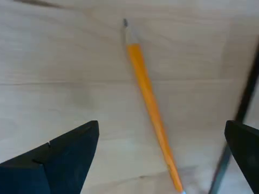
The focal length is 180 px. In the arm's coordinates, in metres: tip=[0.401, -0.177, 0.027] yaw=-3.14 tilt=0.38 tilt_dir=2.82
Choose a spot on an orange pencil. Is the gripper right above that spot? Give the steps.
Orange pencil: pixel (148, 102)
Where the gripper would land: (143, 107)
Error right in the picture ≈ 0.004 m
Error up in the picture ≈ 0.004 m
Picture right, in the arm's axes = (cos(yaw), sin(yaw)) = (cos(-3.14), sin(-3.14)) = (-1.000, -0.002)
Picture up, in the arm's axes = (-sin(yaw), cos(yaw)) = (0.002, -1.000)
Move = error right * picture right + error up * picture up = 0.004 * (-1.000, -0.002) + 0.004 * (0.002, -1.000) = (-0.004, -0.004) m
Target = tip + move = (0.401, -0.177) + (-0.004, -0.004) = (0.397, -0.181) m
Distance to move = sqrt((-0.004)^2 + (-0.004)^2) = 0.006 m
Lined up (within 0.02 m)? 0.006 < 0.02, so yes
